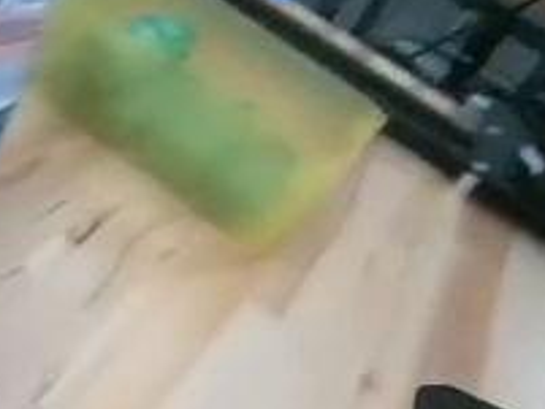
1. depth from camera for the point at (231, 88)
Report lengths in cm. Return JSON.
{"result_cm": 58.7}
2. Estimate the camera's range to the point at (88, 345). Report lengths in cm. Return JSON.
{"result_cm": 36.2}
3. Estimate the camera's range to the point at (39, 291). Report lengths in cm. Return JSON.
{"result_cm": 37.2}
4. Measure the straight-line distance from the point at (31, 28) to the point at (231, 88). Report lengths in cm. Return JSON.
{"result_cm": 27.8}
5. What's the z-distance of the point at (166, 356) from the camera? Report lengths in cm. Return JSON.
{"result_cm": 38.2}
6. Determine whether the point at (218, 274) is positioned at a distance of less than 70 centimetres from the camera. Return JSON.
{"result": true}
